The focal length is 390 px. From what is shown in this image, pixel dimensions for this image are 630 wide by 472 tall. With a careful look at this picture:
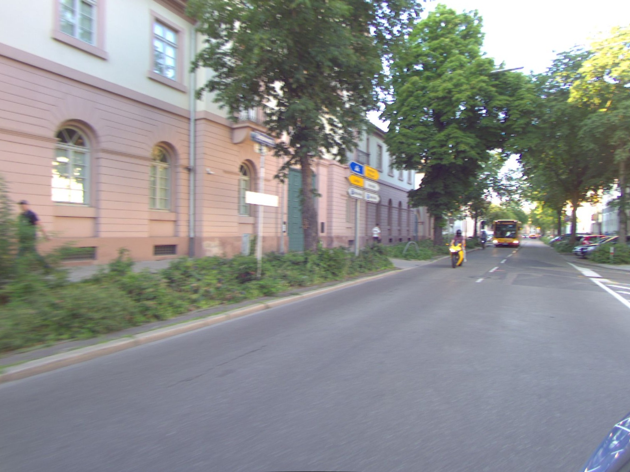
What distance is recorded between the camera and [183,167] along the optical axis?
48.3ft

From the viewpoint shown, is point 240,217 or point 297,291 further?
point 240,217

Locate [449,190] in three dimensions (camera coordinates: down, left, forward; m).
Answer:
(-2.95, -9.14, 26.53)

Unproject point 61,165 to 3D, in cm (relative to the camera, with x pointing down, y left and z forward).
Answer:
(-200, 743, 1140)

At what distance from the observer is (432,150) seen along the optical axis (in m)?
26.8

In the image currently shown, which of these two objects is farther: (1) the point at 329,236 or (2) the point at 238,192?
(1) the point at 329,236

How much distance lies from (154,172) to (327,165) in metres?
12.5

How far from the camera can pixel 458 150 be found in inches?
986

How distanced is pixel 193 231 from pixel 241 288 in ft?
23.6

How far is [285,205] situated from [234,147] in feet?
16.4

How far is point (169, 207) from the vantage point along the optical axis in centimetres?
1470

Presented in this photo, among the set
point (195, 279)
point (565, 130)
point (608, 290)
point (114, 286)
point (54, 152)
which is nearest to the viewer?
point (114, 286)

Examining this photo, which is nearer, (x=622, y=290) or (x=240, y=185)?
(x=622, y=290)

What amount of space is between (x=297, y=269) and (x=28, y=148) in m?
7.79

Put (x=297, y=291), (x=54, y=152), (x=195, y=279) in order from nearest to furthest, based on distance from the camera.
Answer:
(x=195, y=279)
(x=297, y=291)
(x=54, y=152)

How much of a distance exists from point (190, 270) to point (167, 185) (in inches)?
279

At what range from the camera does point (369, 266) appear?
14884mm

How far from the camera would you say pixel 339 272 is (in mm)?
12077

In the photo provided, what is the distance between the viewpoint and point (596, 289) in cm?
1039

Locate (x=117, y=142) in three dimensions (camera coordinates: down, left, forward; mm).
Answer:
(-2869, 6282, 12396)

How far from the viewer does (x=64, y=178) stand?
37.7 ft

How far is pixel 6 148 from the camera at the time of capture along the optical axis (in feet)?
32.1

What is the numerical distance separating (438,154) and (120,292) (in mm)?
20822
